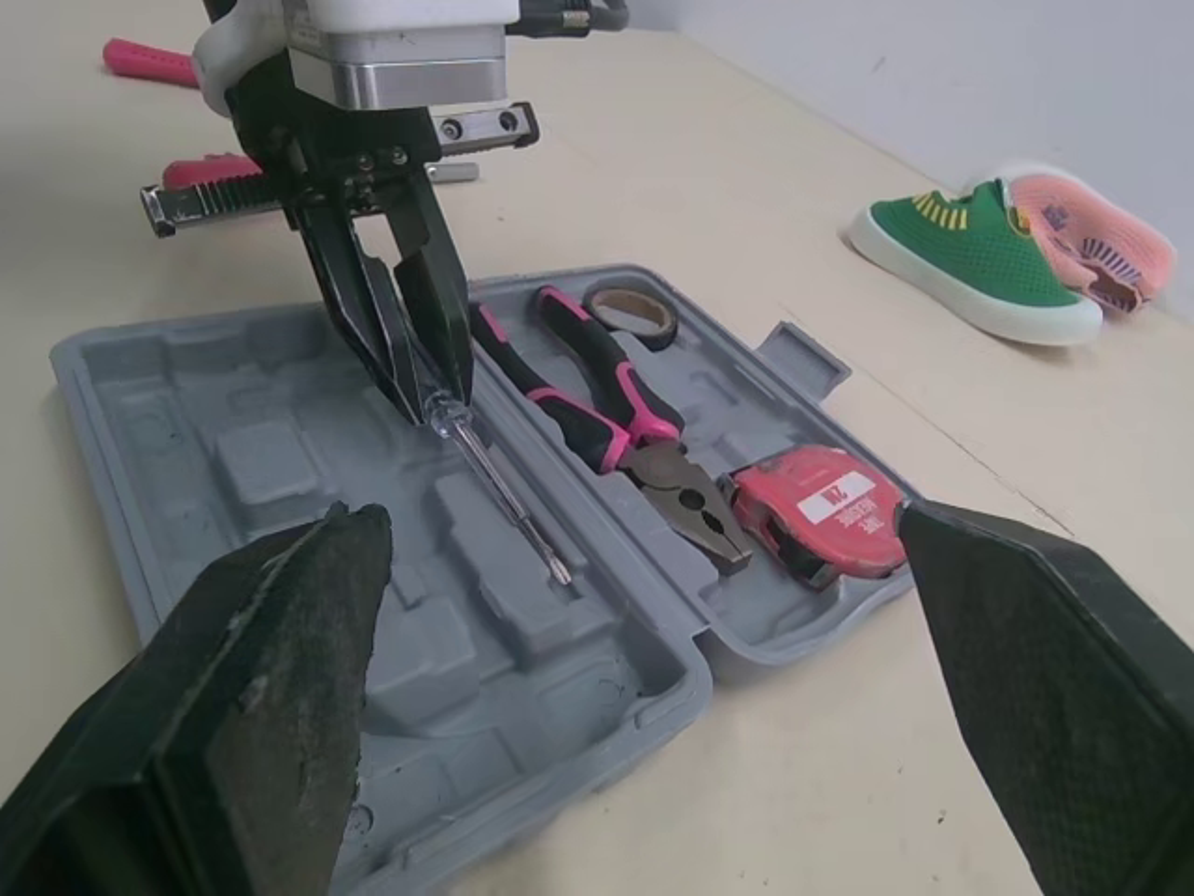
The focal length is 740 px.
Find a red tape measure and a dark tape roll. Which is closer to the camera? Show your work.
Red tape measure: pixel (819, 514), depth: about 24.6 cm
Dark tape roll: pixel (631, 308), depth: about 33.5 cm
Comparison: 24.6 < 33.5
Answer: red tape measure
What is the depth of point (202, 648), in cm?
6.1
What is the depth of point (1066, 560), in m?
0.070
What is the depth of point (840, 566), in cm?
23.3
